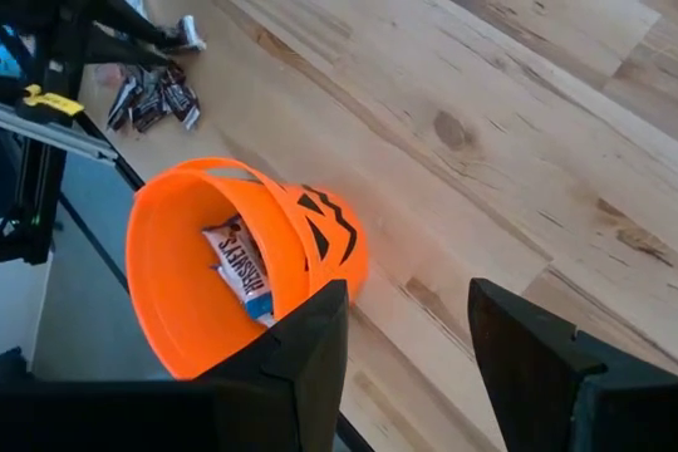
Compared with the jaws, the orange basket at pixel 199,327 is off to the left.
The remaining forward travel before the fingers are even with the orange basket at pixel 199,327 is 16.2 cm.
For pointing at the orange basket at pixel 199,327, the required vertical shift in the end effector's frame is down.
